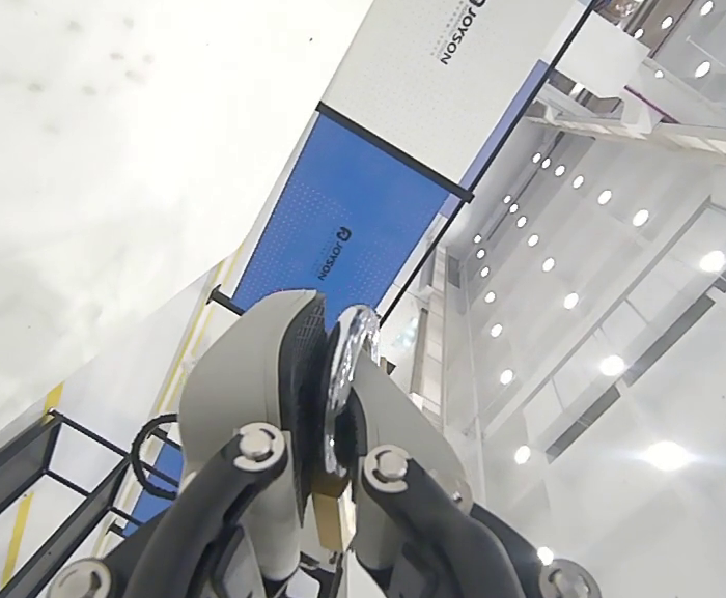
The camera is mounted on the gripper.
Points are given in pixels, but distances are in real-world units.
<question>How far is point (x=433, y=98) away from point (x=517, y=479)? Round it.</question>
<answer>29 feet or so.</answer>
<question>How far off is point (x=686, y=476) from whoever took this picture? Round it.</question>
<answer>Maybe 25 feet.</answer>
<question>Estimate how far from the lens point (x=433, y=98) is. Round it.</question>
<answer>About 9 feet from the camera.</answer>
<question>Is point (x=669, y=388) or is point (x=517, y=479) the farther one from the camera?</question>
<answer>Point (x=517, y=479).</answer>
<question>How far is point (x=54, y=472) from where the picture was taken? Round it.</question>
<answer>I'd say 8 feet.</answer>
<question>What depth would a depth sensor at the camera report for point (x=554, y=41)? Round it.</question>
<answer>It's 9 feet away.</answer>
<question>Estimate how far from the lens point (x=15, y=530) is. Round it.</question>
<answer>Approximately 8 feet.</answer>
